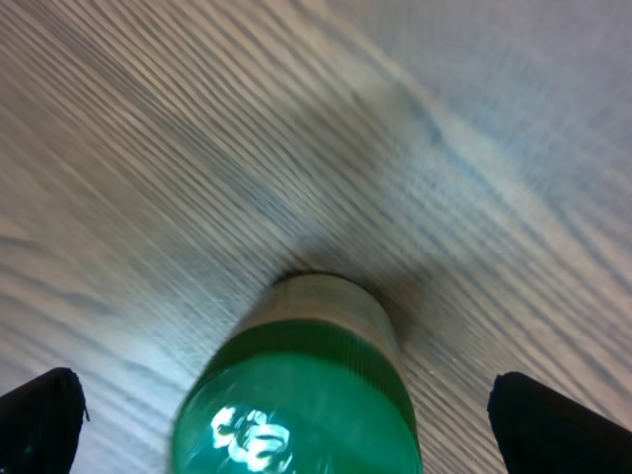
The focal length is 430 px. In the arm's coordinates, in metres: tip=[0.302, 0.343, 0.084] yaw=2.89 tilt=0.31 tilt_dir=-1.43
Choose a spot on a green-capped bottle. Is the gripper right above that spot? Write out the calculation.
Green-capped bottle: at (296, 407)
Where the gripper would land: (294, 377)
Error right in the picture ≈ 0.001 m
Error up in the picture ≈ -0.006 m
Picture right, in the arm's axes = (cos(yaw), sin(yaw)) = (cos(2.89), sin(2.89)) = (-0.969, 0.249)
Picture up, in the arm's axes = (-sin(yaw), cos(yaw)) = (-0.249, -0.969)
Move = error right × picture right + error up × picture up = 0.001 × (-0.969, 0.249) + (-0.006) × (-0.249, -0.969) = (0.001, 0.006) m
Target = tip + move = (0.302, 0.343) + (0.001, 0.006) = (0.303, 0.349) m
Distance to move = √(0.001² + 0.006²) = 0.006 m
Lined up (within 0.02 m)? 0.006 < 0.02, so yes
